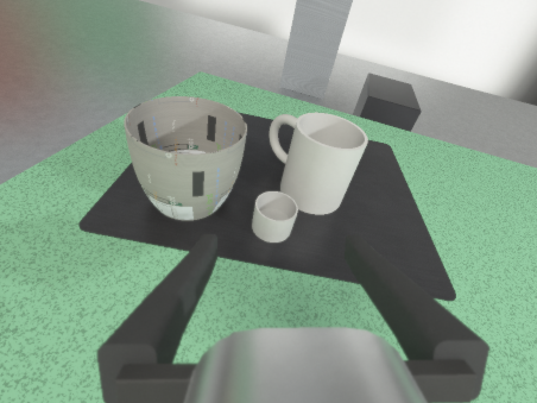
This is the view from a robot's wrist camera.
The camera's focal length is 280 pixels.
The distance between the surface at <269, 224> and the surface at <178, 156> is 89 millimetres.
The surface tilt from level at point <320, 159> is 90 deg.
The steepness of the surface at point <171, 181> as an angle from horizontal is 86 deg.
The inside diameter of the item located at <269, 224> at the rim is 34 millimetres.
